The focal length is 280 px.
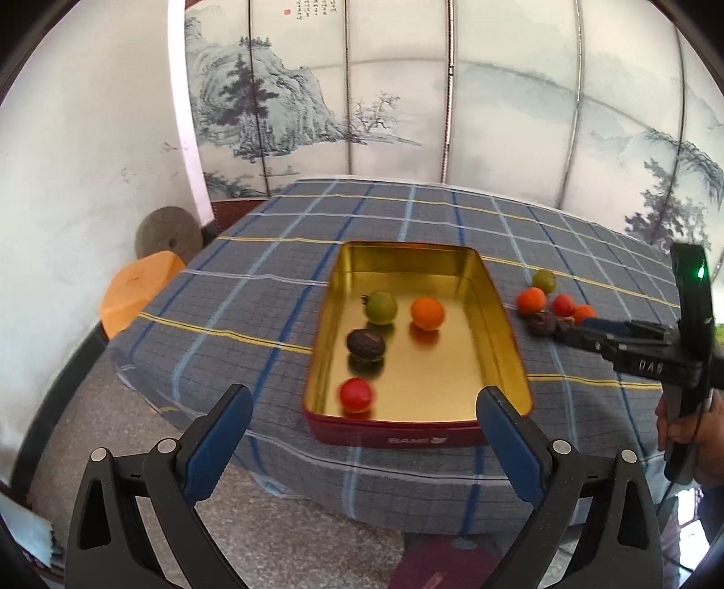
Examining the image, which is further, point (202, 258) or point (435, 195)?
point (435, 195)

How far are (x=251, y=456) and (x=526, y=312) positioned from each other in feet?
1.147

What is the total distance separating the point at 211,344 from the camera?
11.30 inches

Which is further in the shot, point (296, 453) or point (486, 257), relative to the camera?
point (486, 257)

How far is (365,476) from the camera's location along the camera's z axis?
19.7 centimetres

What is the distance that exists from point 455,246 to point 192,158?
1.772 meters

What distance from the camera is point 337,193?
2.041 feet

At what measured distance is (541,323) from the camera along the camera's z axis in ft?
0.888

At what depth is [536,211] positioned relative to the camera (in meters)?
0.587

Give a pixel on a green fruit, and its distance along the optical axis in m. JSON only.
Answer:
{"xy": [381, 307], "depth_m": 0.287}

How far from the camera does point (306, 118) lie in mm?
1101

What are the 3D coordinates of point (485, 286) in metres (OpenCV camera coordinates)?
(0.142, -0.025, 0.302)

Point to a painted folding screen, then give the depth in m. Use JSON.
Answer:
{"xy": [407, 90], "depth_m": 0.828}

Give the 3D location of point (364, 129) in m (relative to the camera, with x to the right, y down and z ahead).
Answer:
(0.007, -0.786, 1.057)

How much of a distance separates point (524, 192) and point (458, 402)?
102.0cm

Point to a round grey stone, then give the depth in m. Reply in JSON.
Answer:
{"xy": [170, 233], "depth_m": 1.299}

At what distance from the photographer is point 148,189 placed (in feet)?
3.721

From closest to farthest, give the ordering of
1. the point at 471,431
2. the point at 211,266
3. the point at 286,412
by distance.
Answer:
the point at 471,431
the point at 286,412
the point at 211,266

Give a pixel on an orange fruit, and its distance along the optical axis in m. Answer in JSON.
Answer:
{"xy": [426, 312], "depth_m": 0.283}

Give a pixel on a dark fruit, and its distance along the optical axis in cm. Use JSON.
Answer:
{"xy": [365, 343], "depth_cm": 25.3}

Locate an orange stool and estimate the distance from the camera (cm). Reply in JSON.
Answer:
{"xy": [136, 290], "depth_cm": 63.4}

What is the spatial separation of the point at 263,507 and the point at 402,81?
1544mm

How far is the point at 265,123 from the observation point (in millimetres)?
1145
